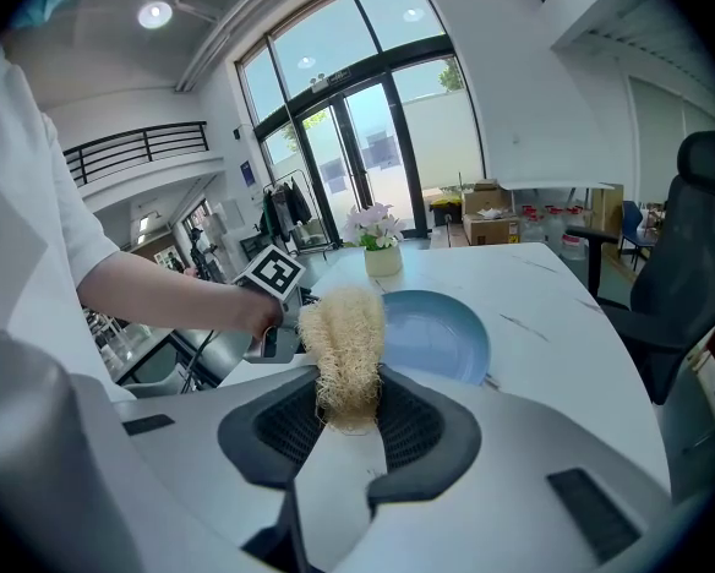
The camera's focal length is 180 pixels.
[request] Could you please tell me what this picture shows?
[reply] A gripper holds a pale, fibrous loofah-like sponge over a white table with a blue plate and a pot of flowers, while a person stands to the left.
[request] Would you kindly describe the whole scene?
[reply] This is a bright indoor space with white walls, a tall window with glass doors, and a railed balcony on the left. In front is a white marble-patterned table, with a person in a white top on the left and a black chair on the right. Cardboard boxes and a rack of clothes can be seen in the background.
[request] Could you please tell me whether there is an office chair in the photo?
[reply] Yes, there is a black office chair on the right.
[request] Estimate the camera's range to the plate at (441, 332). Measure in feet. A rough figure will do.
[reply] About 1 ft from the camera.
[request] Could you tell me how far apart the plate at (441, 332) and the spot at pixel (318, 240) really are in feet? A rough figure will do.
[reply] It comes to 11 ft.
